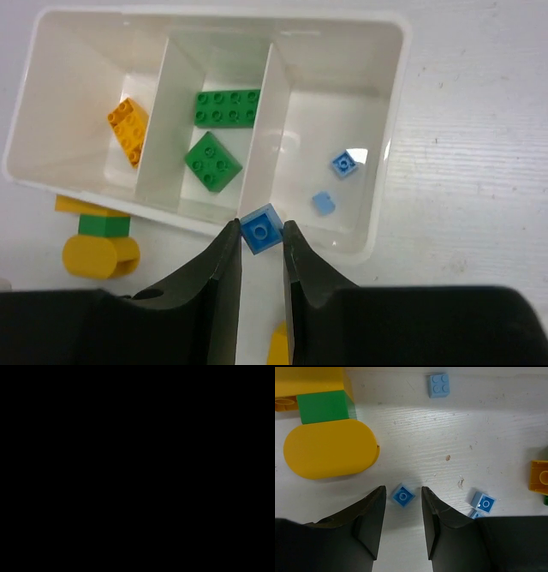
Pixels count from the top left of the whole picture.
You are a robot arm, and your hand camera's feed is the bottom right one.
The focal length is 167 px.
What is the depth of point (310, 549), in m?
0.042
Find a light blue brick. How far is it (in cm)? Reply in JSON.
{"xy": [438, 385], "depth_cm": 14.0}
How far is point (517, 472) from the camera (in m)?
0.167
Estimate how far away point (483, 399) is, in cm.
15.5
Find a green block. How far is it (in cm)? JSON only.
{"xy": [323, 406], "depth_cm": 11.1}
